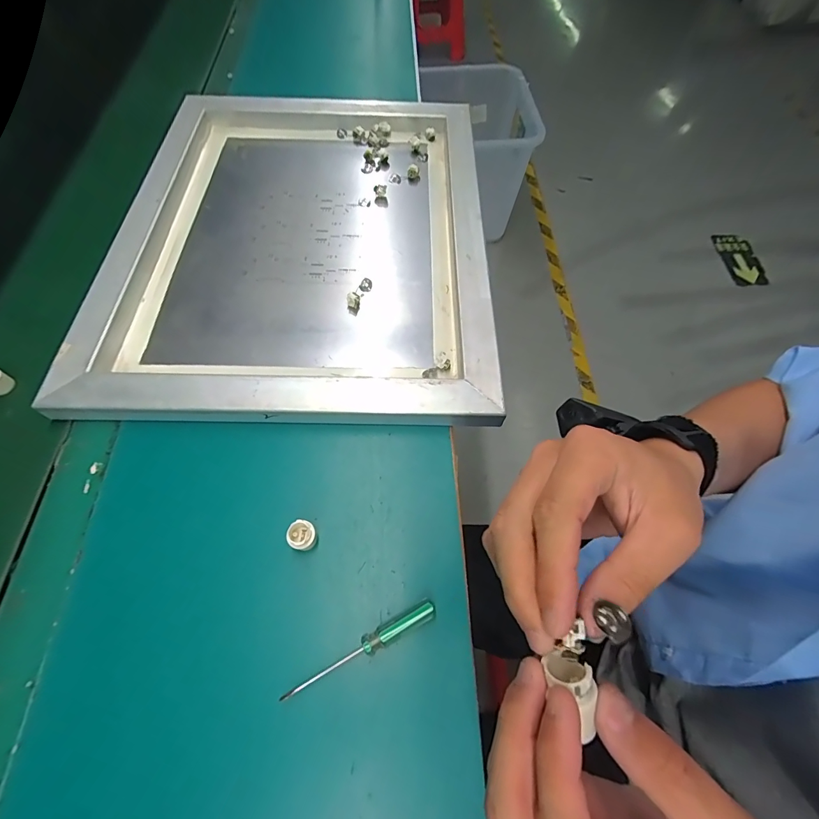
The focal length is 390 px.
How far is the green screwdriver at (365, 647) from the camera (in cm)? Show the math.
Opposite edges: (279, 698), (434, 606)
Actual size parallel to the image plane ~ 13.0 cm
Size in pixels = sqrt((434 - 279)**2 + (698 - 606)**2) = 180 px
Depth = focal length * actual size / size in pixels = 390 * 13.0 / 180 = 28.2 cm
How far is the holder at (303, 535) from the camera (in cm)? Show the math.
Opposite edges: (301, 518), (301, 551)
Actual size parallel to the image plane ~ 2.6 cm
Size in pixels = 551 - 518 = 33 px
Depth = focal length * actual size / size in pixels = 390 * 2.6 / 33 = 30.7 cm
